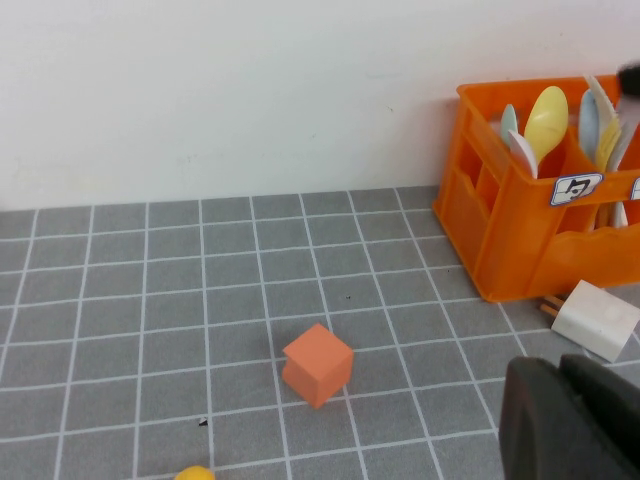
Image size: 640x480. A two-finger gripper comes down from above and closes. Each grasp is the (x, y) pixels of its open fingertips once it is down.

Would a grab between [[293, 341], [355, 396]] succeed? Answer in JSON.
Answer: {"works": true}

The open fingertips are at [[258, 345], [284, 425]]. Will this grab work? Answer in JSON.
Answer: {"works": false, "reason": "slips"}

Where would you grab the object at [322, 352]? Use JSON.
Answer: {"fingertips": [[258, 381], [370, 359]]}

